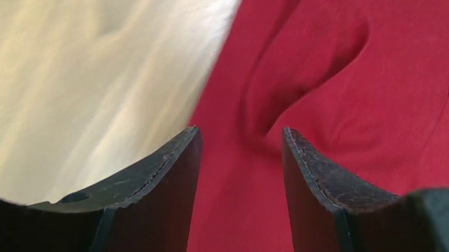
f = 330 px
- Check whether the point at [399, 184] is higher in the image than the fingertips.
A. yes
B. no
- B
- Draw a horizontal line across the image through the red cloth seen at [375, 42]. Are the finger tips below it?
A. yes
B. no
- A
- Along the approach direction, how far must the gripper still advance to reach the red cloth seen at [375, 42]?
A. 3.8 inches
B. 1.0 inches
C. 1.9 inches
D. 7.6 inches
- A
